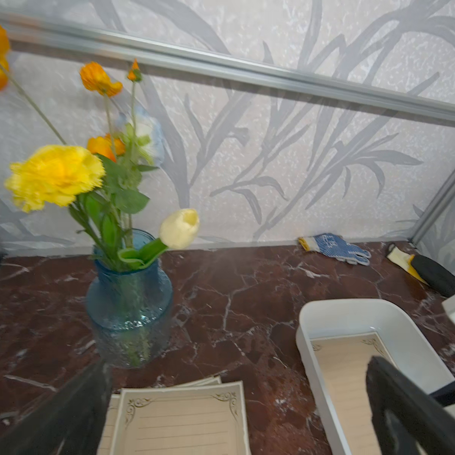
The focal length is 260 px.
**Question:** Given the wrist camera frame, should the end effector be moved up or down to point directly at the stationery paper near [188, 384]?
**Answer:** Down in the wrist-cam view.

**Question:** quick check: the stationery paper near [188, 384] left or right of the tool tip
**Answer:** Left, no doubt.

**Question:** Report the distance the stationery paper near [188, 384] lies ahead of the fingertips along the gripper's heading.
**Answer:** Around 19.7 cm to go.

